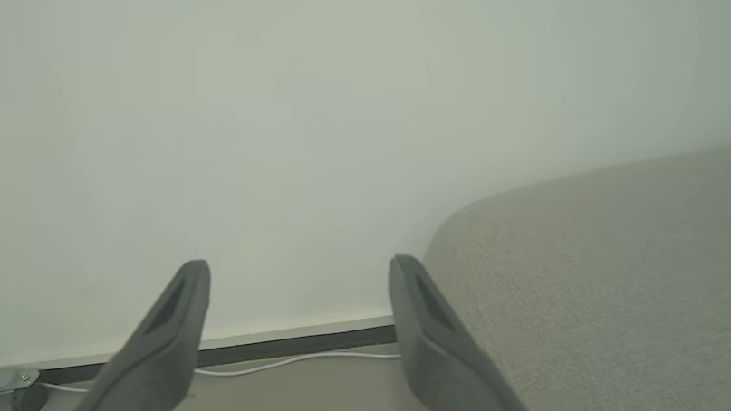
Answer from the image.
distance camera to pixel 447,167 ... 63 cm
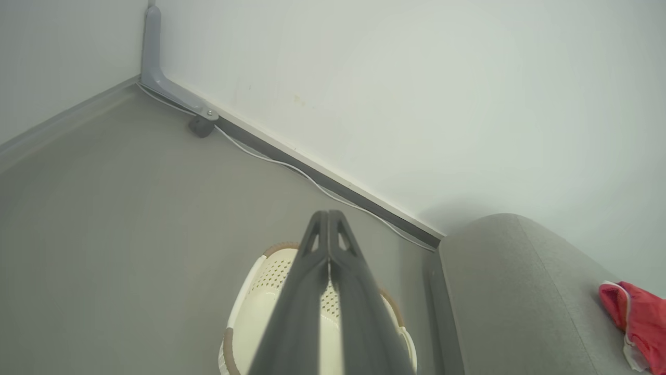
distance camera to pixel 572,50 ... 49 cm
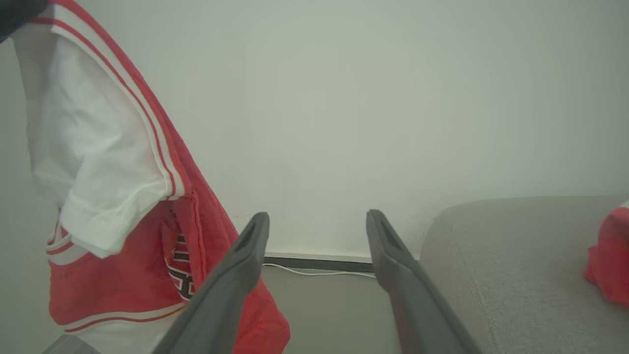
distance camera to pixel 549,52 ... 42 cm
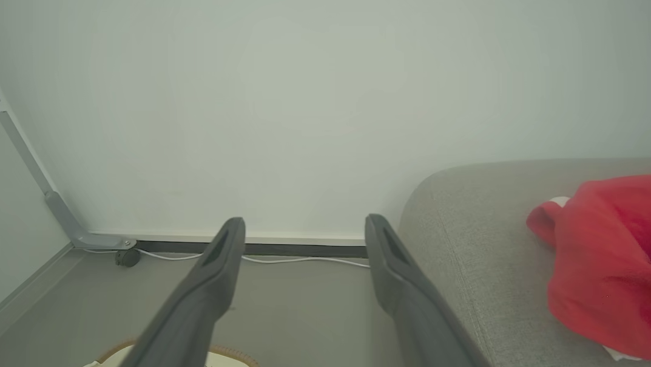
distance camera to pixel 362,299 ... 69 cm
